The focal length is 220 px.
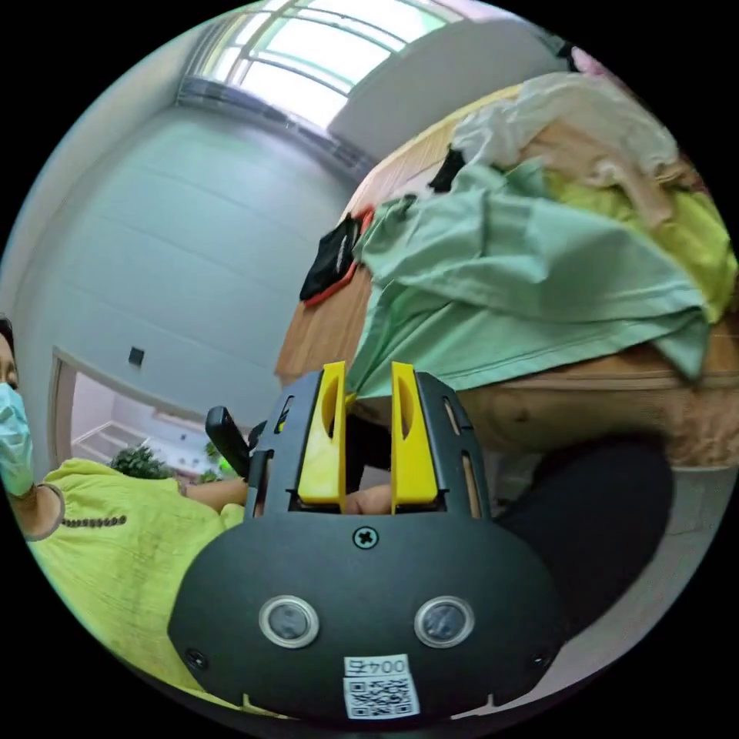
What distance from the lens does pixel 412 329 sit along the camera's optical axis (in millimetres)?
320

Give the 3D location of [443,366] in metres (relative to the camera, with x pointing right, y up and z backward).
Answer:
(0.090, 0.011, -0.262)

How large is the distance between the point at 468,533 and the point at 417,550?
1.4 centimetres

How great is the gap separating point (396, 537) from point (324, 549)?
0.018 m

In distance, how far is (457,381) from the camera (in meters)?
0.235

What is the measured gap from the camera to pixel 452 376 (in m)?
0.244

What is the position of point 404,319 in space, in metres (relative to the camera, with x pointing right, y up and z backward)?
(0.053, 0.089, -0.337)

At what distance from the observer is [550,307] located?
0.171m

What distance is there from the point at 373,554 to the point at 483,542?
0.028 metres

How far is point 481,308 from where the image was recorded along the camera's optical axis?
0.237 metres

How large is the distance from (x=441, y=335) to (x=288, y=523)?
27.4 cm

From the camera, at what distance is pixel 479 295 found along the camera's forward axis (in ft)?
0.759

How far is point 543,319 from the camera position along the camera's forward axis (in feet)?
0.598

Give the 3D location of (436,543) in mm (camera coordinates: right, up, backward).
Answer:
(16, -42, -43)

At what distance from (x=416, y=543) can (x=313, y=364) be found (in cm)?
54.7

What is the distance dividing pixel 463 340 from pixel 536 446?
17.1cm

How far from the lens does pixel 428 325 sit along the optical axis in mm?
287

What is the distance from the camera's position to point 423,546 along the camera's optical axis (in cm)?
4.2
